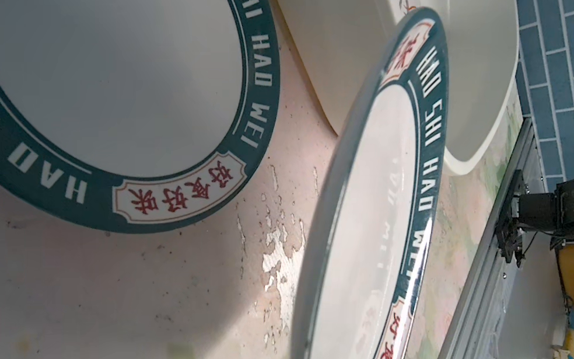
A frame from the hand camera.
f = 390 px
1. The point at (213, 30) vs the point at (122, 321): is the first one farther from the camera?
Yes.
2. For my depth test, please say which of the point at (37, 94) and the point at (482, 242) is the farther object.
The point at (482, 242).
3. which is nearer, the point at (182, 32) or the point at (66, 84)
The point at (66, 84).
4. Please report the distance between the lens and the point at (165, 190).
19 cm.
